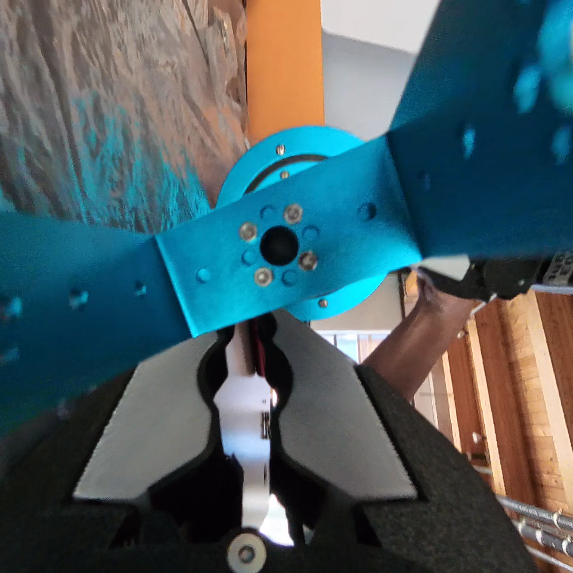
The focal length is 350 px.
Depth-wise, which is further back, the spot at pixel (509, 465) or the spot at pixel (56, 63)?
spot at pixel (509, 465)
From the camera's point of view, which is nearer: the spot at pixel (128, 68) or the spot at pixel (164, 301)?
spot at pixel (164, 301)
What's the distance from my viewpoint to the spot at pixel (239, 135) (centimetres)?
31.6
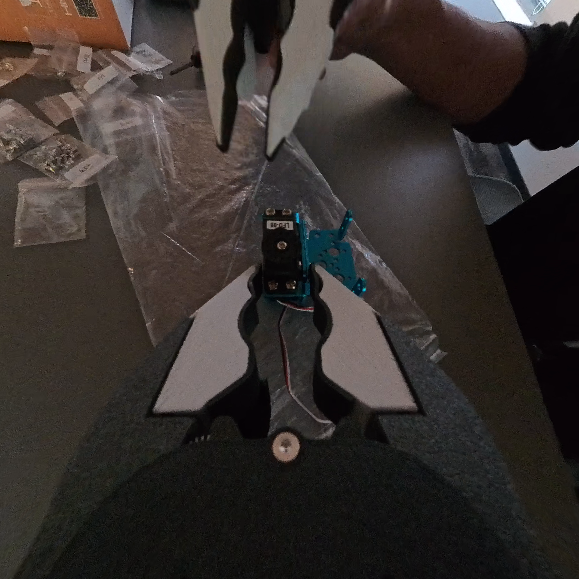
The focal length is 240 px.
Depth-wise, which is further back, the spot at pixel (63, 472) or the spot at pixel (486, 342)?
spot at pixel (486, 342)
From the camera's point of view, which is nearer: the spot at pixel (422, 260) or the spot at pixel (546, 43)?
spot at pixel (422, 260)
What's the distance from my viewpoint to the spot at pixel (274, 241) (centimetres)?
12.9
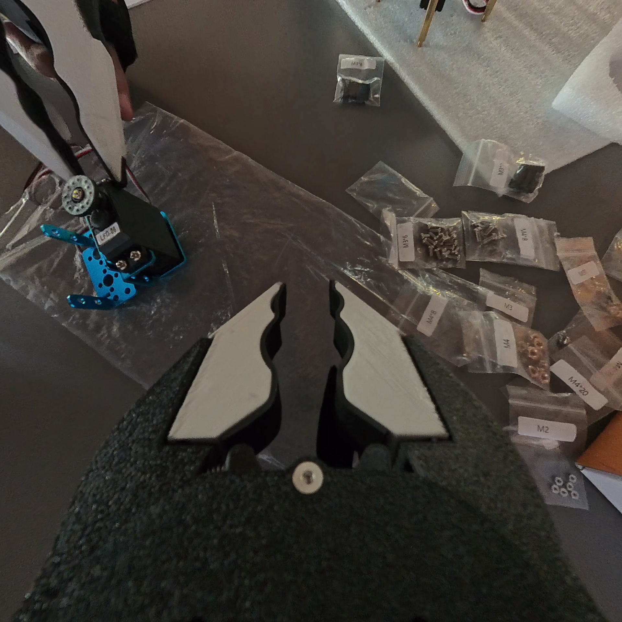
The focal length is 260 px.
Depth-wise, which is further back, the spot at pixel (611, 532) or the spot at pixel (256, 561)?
spot at pixel (611, 532)
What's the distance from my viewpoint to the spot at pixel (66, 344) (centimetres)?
16.9
